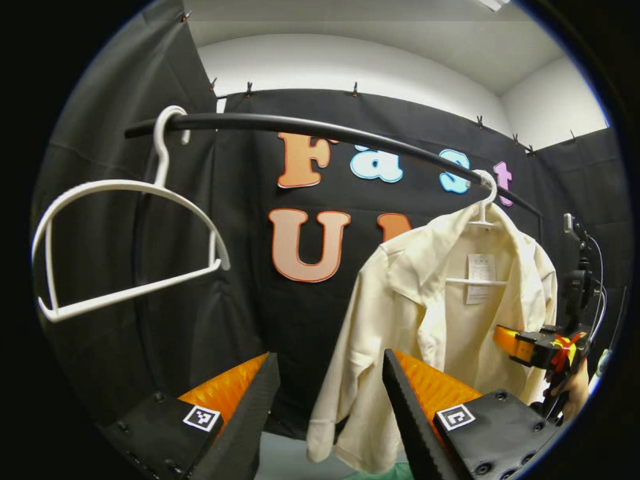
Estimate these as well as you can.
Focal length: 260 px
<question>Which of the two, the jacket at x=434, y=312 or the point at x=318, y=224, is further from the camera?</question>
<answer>point at x=318, y=224</answer>
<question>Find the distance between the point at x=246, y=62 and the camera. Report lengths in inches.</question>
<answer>48.5</answer>
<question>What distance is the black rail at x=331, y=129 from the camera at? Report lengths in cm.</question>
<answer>20.9</answer>
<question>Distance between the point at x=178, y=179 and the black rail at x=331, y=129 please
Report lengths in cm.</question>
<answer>80.8</answer>
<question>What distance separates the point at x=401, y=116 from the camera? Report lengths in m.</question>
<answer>0.955</answer>
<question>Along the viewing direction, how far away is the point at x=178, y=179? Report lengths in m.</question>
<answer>0.798</answer>
